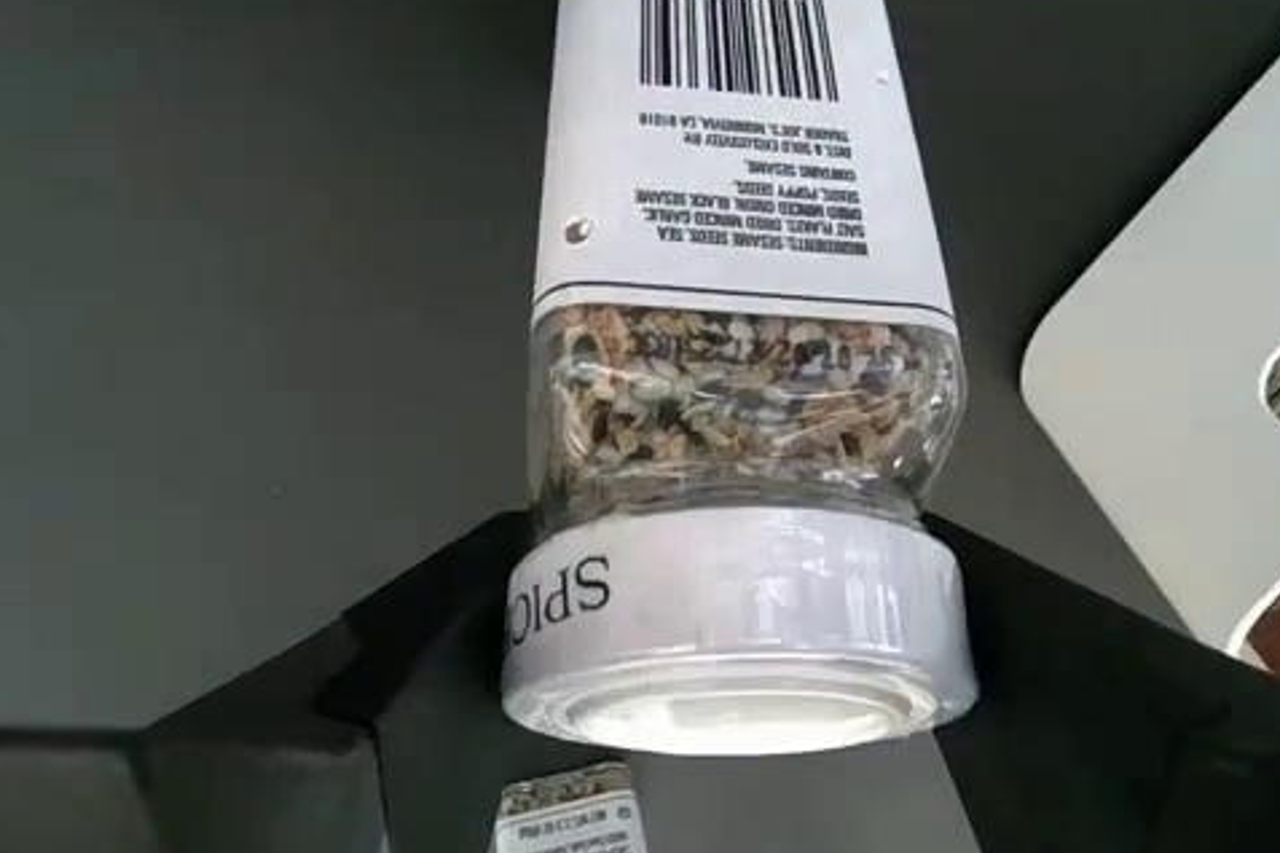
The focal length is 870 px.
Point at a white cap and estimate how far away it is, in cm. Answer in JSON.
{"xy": [728, 629], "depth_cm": 7.3}
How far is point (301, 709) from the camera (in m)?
0.060
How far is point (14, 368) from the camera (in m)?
0.160
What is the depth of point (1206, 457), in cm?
15.3
